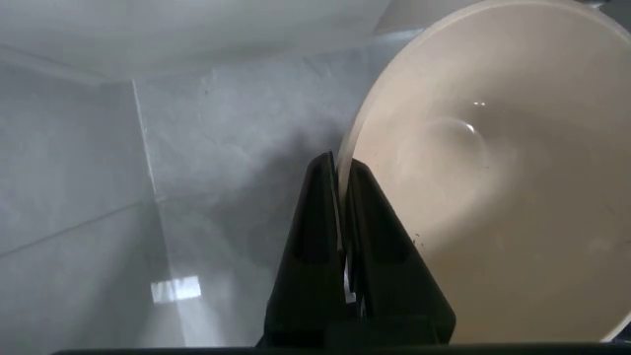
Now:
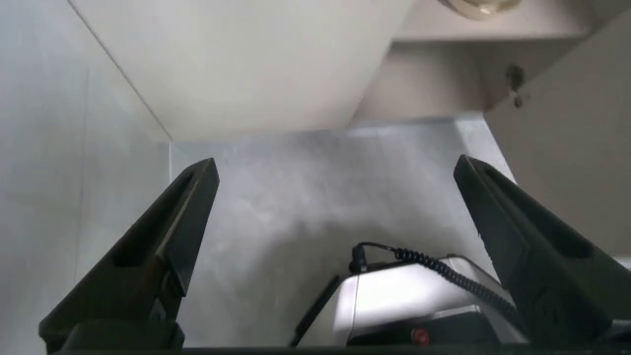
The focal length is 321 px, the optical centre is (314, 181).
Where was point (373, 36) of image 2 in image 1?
out of view
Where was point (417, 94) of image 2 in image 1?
out of view
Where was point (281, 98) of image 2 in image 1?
[230, 34]
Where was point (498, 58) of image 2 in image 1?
out of view
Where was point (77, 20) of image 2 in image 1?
out of view
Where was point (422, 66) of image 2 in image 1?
out of view
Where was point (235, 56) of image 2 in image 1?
out of view
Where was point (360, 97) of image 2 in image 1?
[372, 15]
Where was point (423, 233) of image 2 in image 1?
hidden
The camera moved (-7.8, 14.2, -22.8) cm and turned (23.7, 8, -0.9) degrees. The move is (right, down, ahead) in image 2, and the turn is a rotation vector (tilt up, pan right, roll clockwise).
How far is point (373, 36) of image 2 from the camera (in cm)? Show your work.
In image 1: out of view, so can't triangulate
Estimated depth ≈ 46.2 cm
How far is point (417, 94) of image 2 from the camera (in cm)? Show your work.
In image 1: out of view, so can't triangulate
Estimated depth ≈ 82.7 cm
